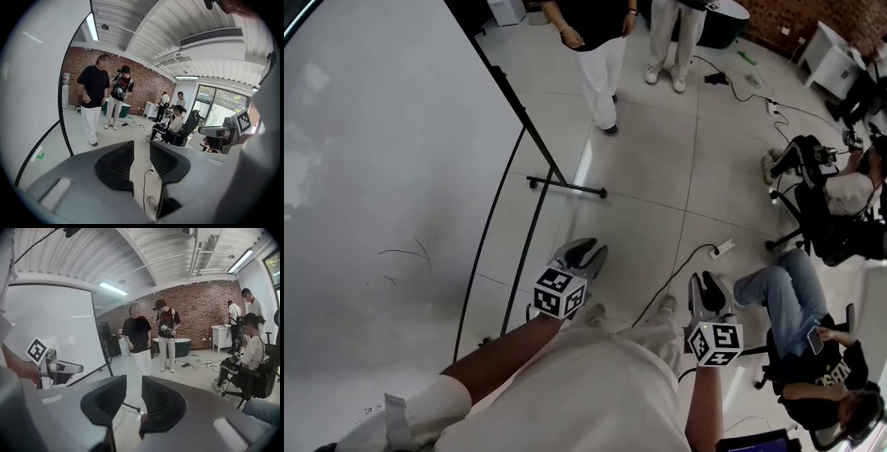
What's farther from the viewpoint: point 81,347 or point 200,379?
Point 200,379.
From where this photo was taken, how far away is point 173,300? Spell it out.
Two hundred thirty-one centimetres.
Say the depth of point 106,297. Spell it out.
Two hundred eighty-three centimetres.
